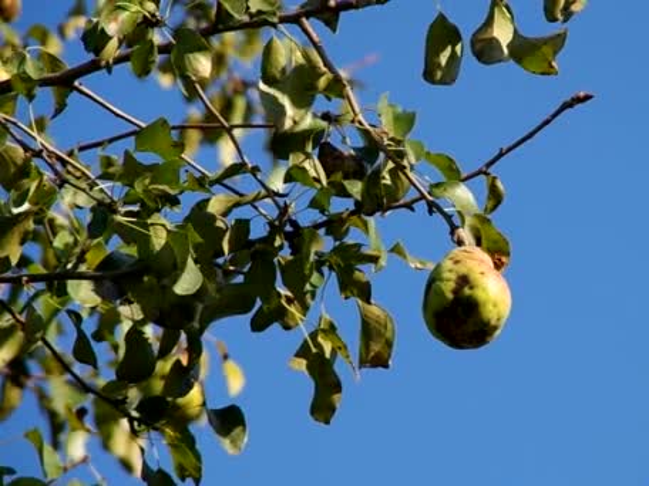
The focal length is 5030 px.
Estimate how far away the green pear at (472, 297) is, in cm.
335.7
